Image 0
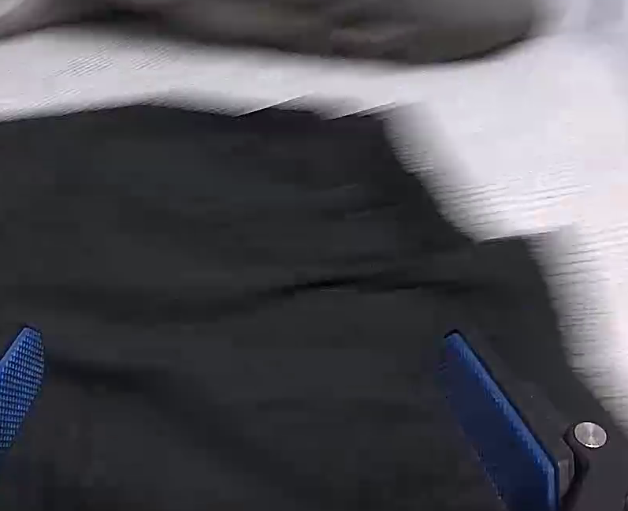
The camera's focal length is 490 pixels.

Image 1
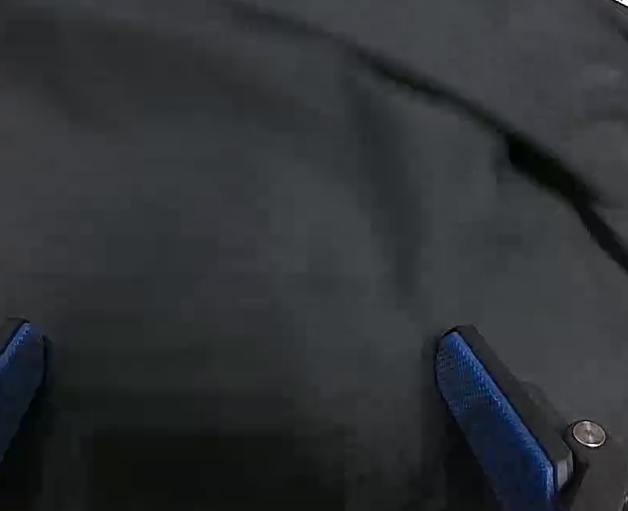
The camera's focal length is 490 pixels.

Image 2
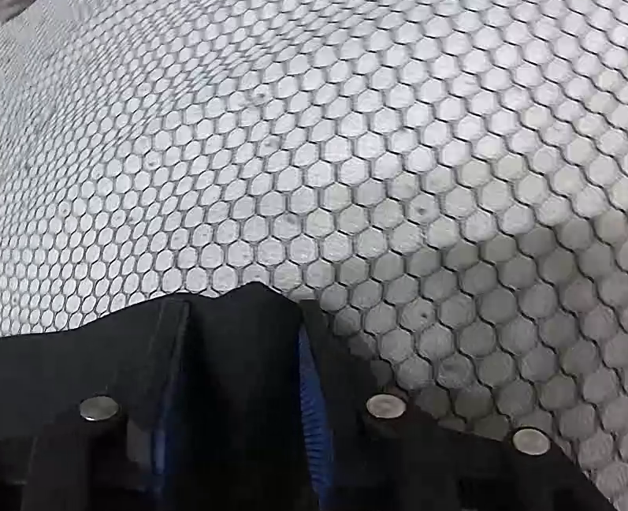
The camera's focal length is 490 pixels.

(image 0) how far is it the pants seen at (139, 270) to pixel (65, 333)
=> distance from the pants seen at (139, 270) to pixel (65, 333) is roughly 5 cm
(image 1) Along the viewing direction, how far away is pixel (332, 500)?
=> Seen from the camera, pixel (332, 500) lies at a depth of 10 cm.
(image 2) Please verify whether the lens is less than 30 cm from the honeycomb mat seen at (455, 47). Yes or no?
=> yes
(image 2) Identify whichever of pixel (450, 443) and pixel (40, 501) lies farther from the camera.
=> Between pixel (40, 501) and pixel (450, 443), the one that lies farther from the camera is pixel (450, 443).
